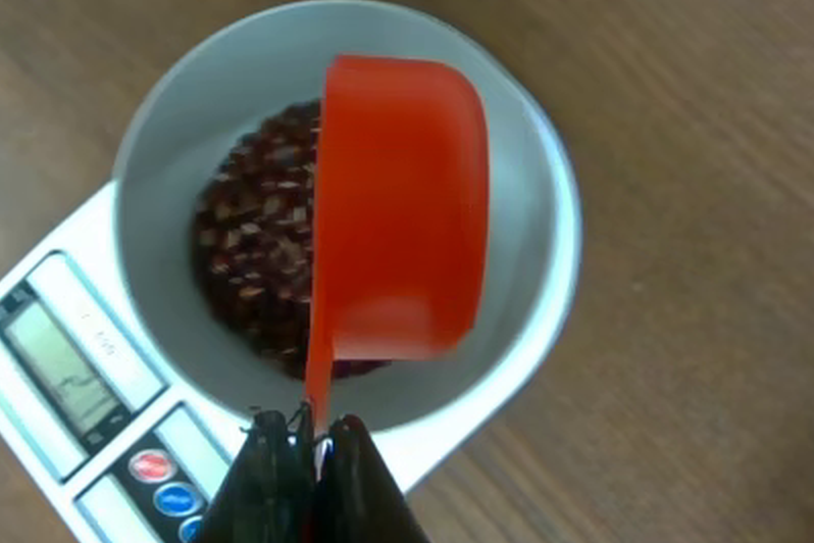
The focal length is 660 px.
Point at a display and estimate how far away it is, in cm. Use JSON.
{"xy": [74, 386], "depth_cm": 24.0}
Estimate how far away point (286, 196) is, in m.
0.215
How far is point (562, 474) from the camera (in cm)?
24.1
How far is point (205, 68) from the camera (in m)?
0.193
